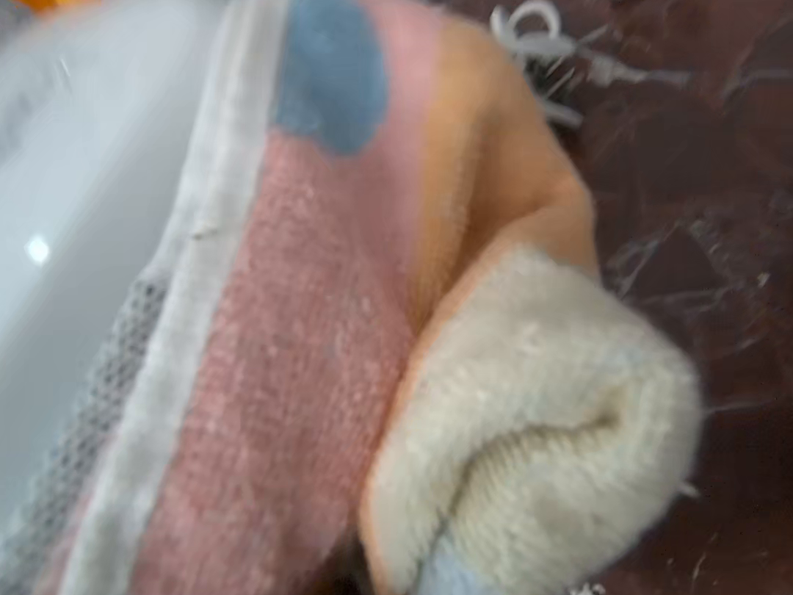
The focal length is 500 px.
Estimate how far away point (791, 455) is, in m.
0.216
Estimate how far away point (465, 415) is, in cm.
6.1
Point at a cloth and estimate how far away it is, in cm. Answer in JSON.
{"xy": [402, 388], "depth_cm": 7.1}
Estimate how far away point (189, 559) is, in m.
0.058
